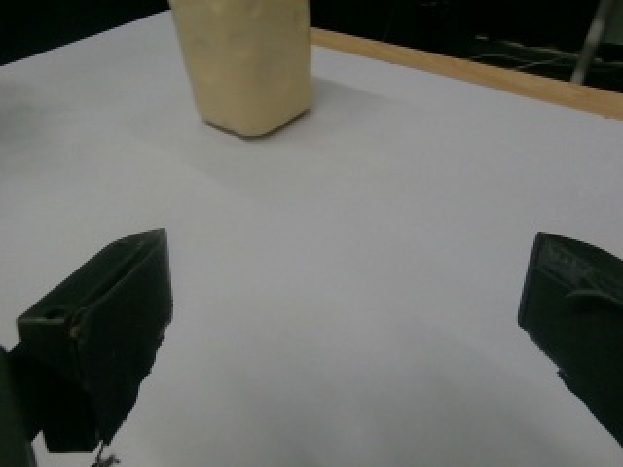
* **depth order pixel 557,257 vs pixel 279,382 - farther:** Pixel 279,382
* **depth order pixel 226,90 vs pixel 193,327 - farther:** Pixel 226,90
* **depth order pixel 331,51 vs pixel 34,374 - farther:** Pixel 331,51
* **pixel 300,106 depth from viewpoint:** 35.2cm
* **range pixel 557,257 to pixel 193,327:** 17.5cm
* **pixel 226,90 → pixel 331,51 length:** 20.6cm
